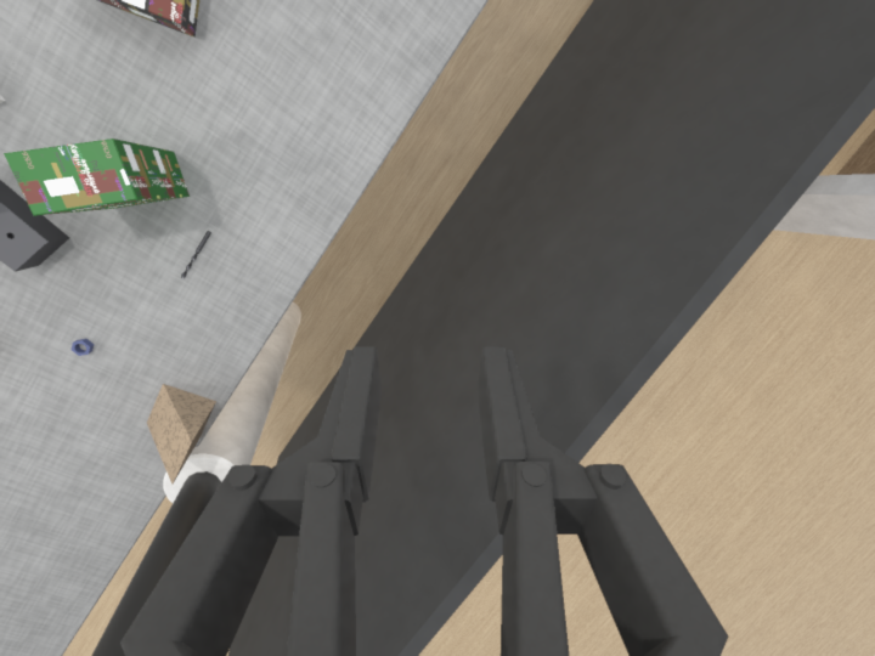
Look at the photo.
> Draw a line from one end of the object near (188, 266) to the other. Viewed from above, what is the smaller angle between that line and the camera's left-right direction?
54 degrees
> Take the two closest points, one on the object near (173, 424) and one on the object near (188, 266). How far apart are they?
13.1 centimeters
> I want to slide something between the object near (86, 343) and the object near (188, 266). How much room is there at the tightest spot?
12.3 centimeters
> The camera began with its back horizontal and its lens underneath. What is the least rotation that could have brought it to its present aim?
22 degrees
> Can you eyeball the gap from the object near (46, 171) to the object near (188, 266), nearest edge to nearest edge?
3.6 centimeters
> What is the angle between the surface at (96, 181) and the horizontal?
0 degrees
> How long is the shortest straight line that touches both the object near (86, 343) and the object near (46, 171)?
14.7 centimeters
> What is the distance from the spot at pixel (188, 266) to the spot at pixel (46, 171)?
15.2 centimeters
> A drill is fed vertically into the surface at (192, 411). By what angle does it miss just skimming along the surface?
0 degrees
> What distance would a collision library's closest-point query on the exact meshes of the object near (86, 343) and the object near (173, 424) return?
7.6 centimeters
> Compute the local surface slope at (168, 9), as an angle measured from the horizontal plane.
0 degrees
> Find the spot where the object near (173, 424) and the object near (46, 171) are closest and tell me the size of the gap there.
19.7 centimeters
